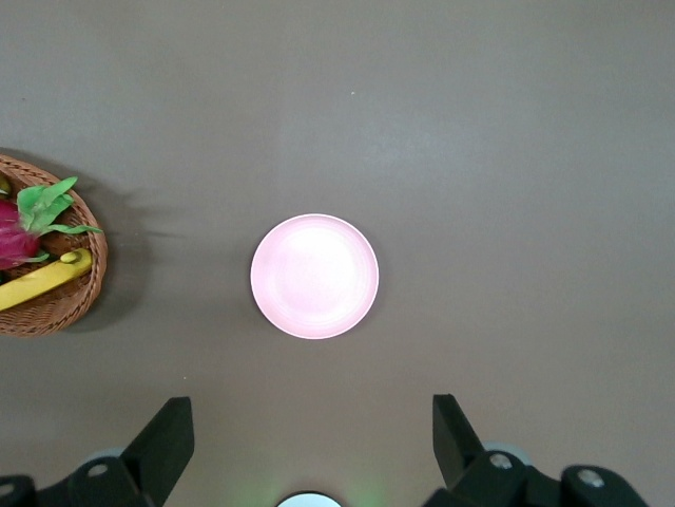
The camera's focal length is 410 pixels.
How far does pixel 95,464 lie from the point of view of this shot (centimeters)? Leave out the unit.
10.4
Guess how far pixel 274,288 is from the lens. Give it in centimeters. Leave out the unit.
64.3
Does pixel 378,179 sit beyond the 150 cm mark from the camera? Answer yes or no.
no
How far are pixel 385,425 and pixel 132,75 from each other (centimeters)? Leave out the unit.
68.4
